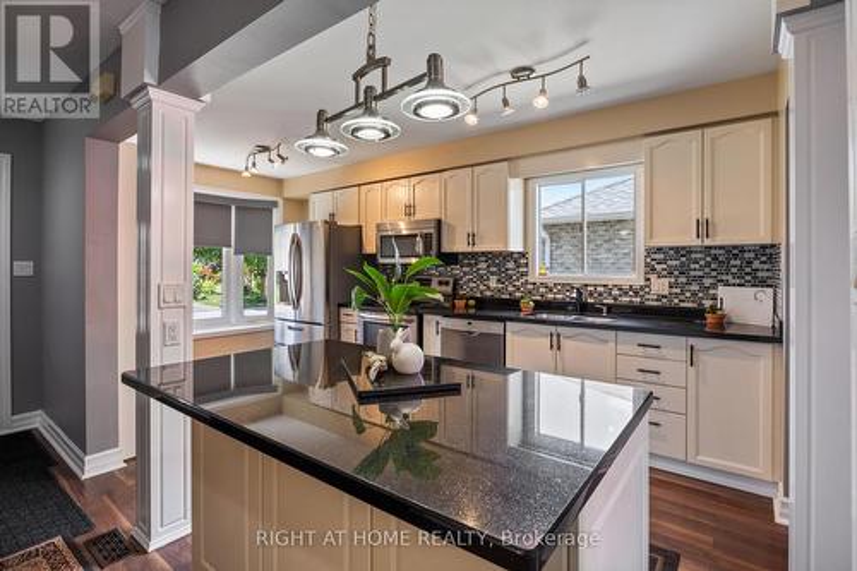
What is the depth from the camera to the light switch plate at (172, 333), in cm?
211.7
